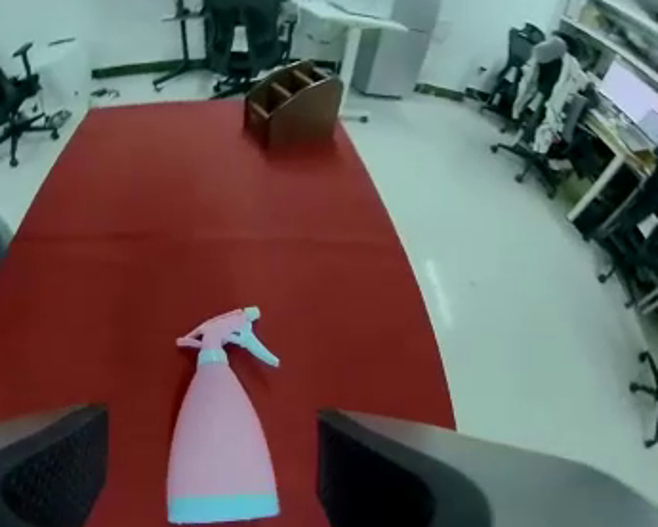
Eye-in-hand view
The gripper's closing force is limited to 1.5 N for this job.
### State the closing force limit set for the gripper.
The gripper's closing force limit is 1.5 N.

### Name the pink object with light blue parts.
It is a spray bottle.

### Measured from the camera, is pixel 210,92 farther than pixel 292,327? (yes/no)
yes

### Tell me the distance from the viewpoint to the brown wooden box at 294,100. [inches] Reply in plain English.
The distance between the lens and the brown wooden box at 294,100 is 18.6 in.

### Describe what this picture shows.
A robot's gripper is held over a red-covered table with a spray bottle and a brown compartment box on it, in a room with office chairs and desks.

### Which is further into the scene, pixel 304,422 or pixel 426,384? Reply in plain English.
In this photo, of pixel 304,422 and pixel 426,384, the more distant one is pixel 426,384.

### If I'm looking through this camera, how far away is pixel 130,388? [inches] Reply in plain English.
The depth of pixel 130,388 is 9.1 in.

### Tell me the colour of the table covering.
The table covering is red.

